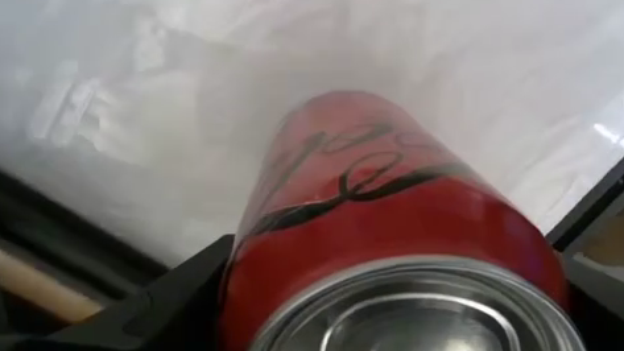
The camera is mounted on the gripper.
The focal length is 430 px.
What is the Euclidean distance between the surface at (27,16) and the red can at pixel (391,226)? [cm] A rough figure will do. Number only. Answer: 17
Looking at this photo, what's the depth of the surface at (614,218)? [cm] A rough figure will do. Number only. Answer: 19
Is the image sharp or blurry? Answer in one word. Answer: Blurry
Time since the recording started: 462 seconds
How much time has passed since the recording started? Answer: 462 seconds have passed since the recording started.
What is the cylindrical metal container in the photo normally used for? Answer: It is normally used for holding a drink.
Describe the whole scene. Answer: A red can with black script lettering is seen close up, with its silver end toward the camera. Behind it is a pale, whitish surface with some shiny reflections. Dark parts and edges can be seen along the lower sides of the photo.
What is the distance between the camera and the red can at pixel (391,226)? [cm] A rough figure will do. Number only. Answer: 7
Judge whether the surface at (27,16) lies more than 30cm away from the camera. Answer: Nope
